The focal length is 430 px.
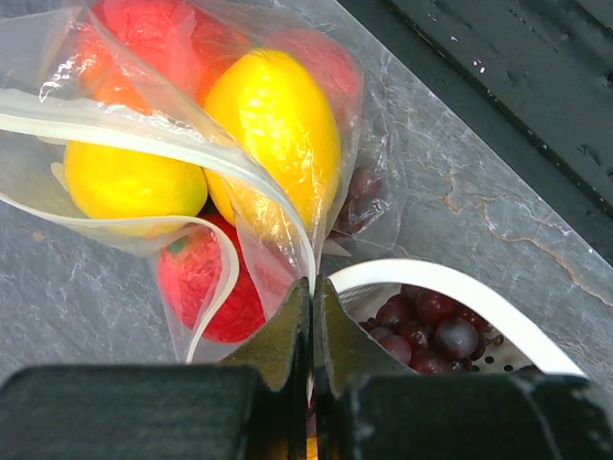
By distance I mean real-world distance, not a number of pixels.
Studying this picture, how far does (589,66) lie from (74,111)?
0.24 metres

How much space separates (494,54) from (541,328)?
16.5 centimetres

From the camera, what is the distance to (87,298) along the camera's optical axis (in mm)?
442

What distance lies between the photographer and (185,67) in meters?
0.19

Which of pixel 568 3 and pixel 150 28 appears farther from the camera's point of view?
pixel 568 3

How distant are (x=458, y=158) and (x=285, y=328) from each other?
20.4cm

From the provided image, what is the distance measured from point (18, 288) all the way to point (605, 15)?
581 mm

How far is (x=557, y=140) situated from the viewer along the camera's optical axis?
0.784ft

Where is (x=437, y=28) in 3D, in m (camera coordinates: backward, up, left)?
(-0.257, 0.121, -0.078)

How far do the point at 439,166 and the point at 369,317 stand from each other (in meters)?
0.11

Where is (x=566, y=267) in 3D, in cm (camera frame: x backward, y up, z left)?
(-24.7, -2.2, -15.2)

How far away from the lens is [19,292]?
1.617 feet

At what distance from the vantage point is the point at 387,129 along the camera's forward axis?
0.920 feet

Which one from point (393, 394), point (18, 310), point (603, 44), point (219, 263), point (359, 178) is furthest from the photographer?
point (18, 310)

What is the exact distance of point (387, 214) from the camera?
28.8 cm

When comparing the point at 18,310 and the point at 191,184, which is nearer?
the point at 191,184

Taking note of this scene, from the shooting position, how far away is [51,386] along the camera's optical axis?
0.03 m

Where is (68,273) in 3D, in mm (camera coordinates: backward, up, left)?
(-448, -44, 244)

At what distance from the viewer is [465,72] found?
0.26 m

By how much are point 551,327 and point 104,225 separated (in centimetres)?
25.1

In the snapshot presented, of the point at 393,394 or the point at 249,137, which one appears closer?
the point at 393,394

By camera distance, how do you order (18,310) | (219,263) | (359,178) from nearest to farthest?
(219,263), (359,178), (18,310)

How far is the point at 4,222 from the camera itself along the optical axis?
48.3 centimetres
